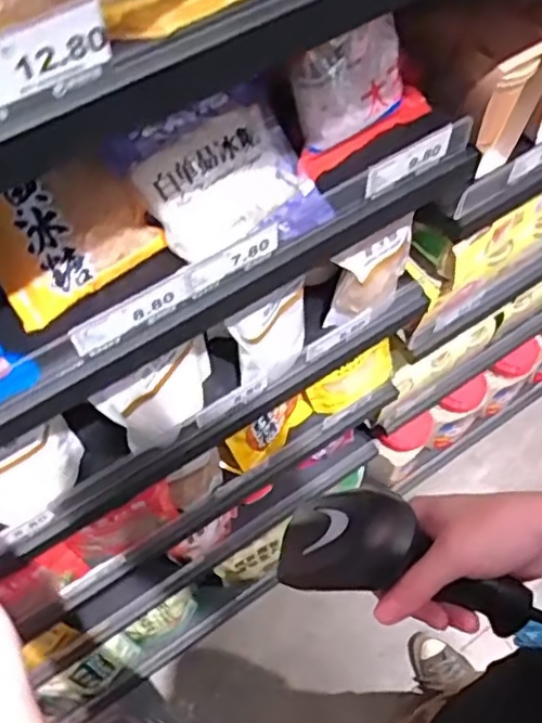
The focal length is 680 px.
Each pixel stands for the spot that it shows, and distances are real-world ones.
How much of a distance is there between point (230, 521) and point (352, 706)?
0.513m

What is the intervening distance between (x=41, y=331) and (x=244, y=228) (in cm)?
17.8

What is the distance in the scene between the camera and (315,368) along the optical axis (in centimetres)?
76.7

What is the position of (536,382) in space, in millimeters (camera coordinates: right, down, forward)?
(593, 46, 1495)

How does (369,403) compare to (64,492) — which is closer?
(64,492)

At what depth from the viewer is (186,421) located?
2.362 feet

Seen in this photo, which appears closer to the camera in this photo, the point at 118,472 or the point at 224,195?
the point at 224,195

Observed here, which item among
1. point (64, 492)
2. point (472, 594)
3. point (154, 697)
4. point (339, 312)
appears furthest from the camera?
point (154, 697)

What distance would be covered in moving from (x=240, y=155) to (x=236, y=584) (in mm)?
954

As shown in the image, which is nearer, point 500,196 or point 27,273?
point 27,273

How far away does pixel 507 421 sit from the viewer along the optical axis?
1547 mm

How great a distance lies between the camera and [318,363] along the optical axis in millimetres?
763

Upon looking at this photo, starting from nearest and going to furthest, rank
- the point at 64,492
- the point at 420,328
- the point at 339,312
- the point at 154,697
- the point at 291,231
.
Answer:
1. the point at 291,231
2. the point at 64,492
3. the point at 339,312
4. the point at 420,328
5. the point at 154,697

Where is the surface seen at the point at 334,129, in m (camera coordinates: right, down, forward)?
(0.054, -0.193, 0.591)

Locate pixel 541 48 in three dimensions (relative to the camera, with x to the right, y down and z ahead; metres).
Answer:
(0.245, -0.281, 0.631)

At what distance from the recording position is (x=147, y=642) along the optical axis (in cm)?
124.9

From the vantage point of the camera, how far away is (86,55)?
352mm

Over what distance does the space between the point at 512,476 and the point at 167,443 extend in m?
1.178

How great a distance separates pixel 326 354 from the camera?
0.764m

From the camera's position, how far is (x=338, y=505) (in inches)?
17.39

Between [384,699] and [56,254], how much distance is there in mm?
1171

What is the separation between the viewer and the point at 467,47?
63.3cm

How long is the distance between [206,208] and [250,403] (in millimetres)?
263
